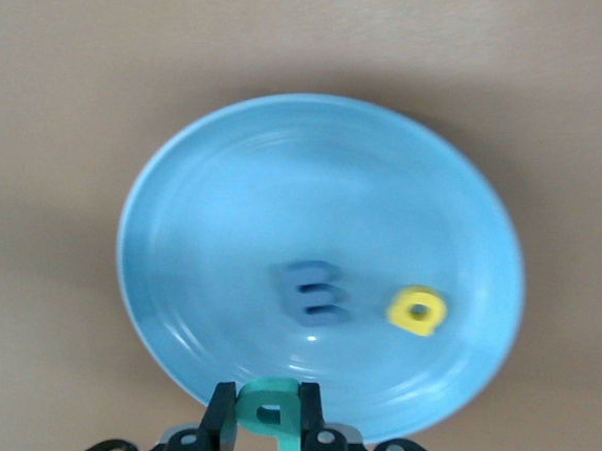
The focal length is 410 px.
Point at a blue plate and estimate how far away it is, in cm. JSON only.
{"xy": [267, 186], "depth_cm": 19.9}
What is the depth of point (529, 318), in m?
0.211
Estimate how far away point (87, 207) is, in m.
0.228
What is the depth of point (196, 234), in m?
0.214
